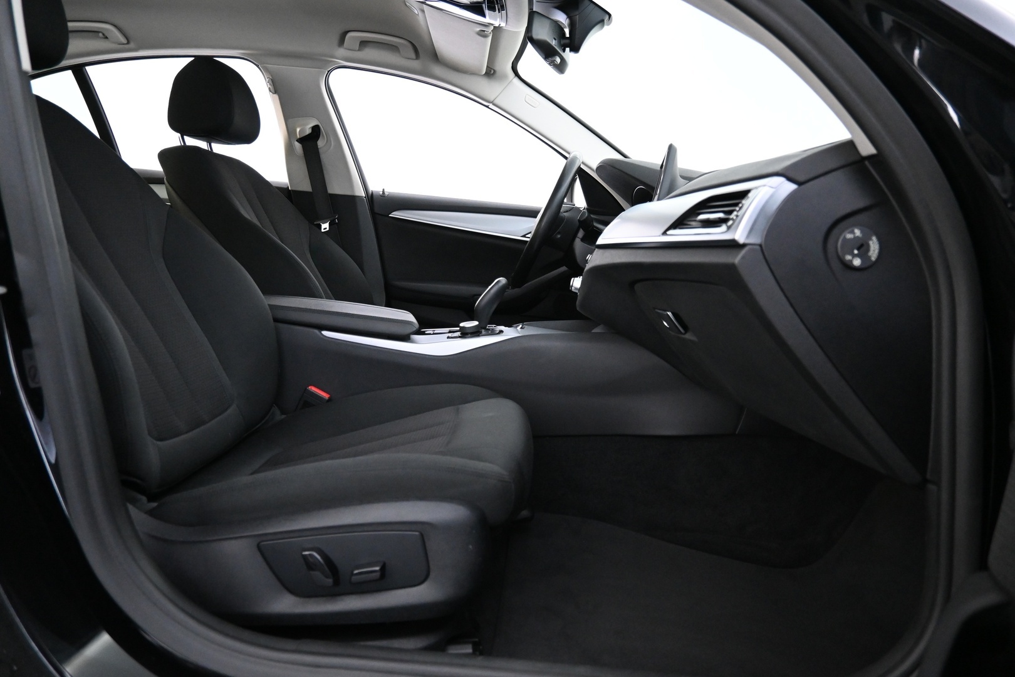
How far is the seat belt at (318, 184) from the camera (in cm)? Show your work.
Edges: (312, 126), (335, 242)
True size ≈ 36.2 cm
Size in pixels = √((335 − 312)² + (242 − 126)²) = 118 px
Focal length ≈ 680 px
Distance from the camera = focal length × true size ÷ size in pixels = 680 × 36.2 ÷ 118 = 208.6 cm
